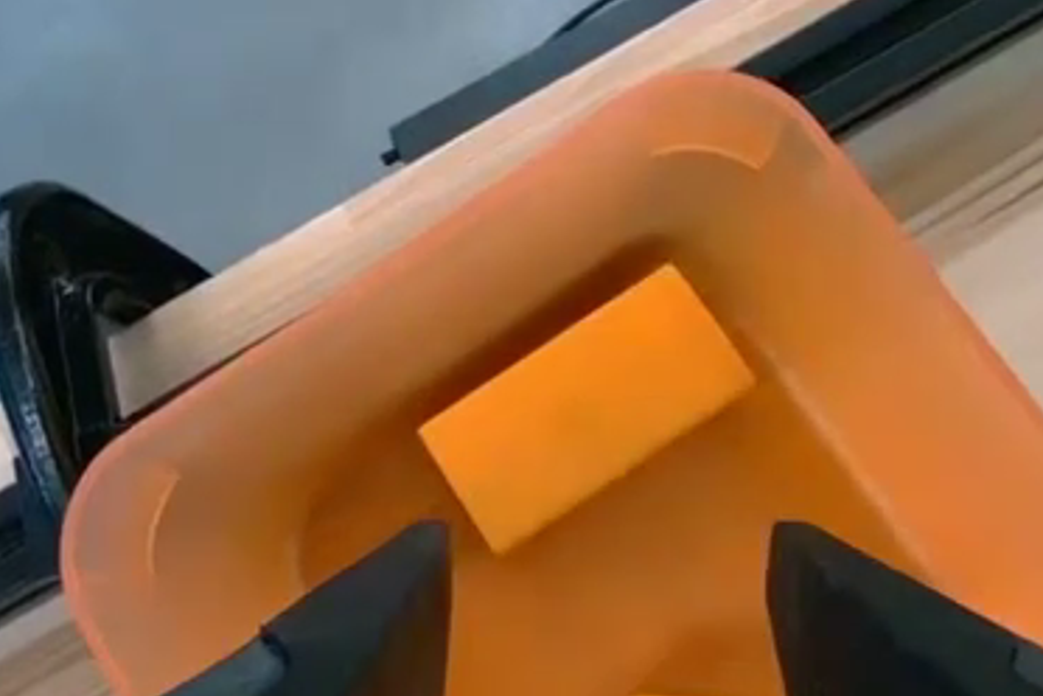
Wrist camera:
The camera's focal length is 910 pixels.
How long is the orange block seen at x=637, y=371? I'd guess 6.0 centimeters.
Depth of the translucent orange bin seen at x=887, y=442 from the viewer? About 17.4 centimeters.
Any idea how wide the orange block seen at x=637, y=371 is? Probably around 2.9 centimeters.
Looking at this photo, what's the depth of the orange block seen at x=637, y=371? It's about 17.6 centimeters away.
